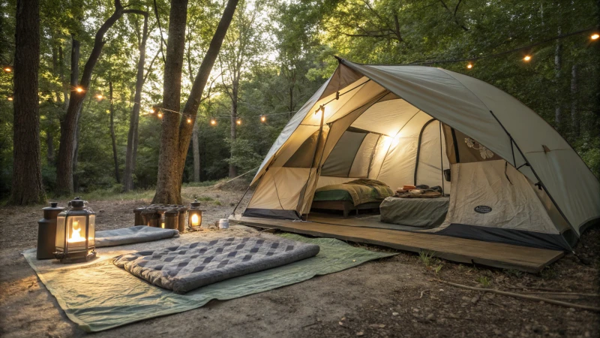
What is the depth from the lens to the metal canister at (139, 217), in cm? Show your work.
Opposite edges: (139, 207), (139, 225)
True size parallel to the image plane ≈ 25.4 cm
Size in pixels = 225 − 207 = 18 px
Focal length ≈ 340 px
Distance from the camera = focal length × true size ÷ size in pixels = 340 × 25.4 ÷ 18 = 479.8 cm
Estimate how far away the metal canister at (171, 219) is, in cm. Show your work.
Opposite edges: (171, 208), (171, 229)
True size parallel to the image plane ≈ 28.5 cm
Size in pixels = 229 − 208 = 21 px
Distance from the camera = focal length × true size ÷ size in pixels = 340 × 28.5 ÷ 21 = 461.4 cm
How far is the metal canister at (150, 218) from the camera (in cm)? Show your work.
Opposite edges: (151, 207), (151, 226)
True size parallel to the image plane ≈ 26.2 cm
Size in pixels = 226 − 207 = 19 px
Distance from the camera = focal length × true size ÷ size in pixels = 340 × 26.2 ÷ 19 = 468.8 cm
